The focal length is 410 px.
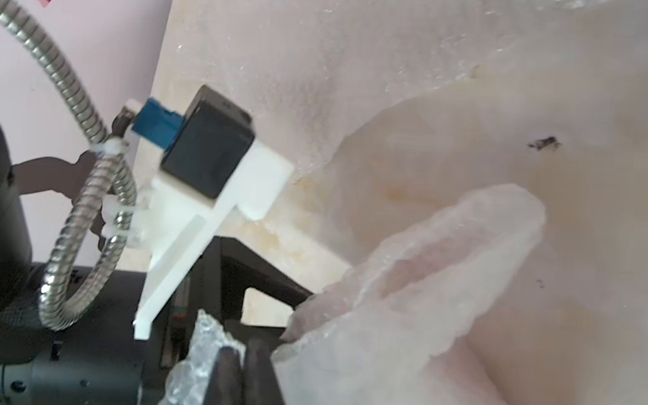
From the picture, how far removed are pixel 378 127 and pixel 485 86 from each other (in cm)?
7.0

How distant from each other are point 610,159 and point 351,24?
0.180 m

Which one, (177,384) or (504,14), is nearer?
(177,384)

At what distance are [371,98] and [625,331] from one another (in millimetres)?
167

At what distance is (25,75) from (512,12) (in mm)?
604

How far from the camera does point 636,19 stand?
7.70 inches

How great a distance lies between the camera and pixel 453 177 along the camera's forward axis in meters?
0.248

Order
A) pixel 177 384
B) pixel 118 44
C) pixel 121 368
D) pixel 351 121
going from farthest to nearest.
1. pixel 118 44
2. pixel 351 121
3. pixel 121 368
4. pixel 177 384

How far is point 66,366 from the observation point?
166 mm

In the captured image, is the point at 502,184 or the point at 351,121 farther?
the point at 351,121

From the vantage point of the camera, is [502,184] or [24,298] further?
[502,184]

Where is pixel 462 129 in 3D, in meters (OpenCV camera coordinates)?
(0.074, -0.040, 0.246)

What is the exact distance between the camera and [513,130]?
228 millimetres

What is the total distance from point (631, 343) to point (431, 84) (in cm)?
14.2

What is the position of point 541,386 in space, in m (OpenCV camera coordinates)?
(0.090, 0.072, 0.215)

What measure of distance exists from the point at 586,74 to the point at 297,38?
0.215m

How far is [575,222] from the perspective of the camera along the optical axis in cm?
20.8

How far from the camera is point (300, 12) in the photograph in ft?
1.146

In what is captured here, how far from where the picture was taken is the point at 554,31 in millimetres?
217

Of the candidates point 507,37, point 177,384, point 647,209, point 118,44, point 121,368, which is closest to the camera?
point 177,384

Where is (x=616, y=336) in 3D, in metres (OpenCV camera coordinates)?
(0.111, 0.046, 0.198)

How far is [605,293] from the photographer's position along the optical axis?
201mm

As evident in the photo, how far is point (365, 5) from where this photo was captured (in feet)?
0.972
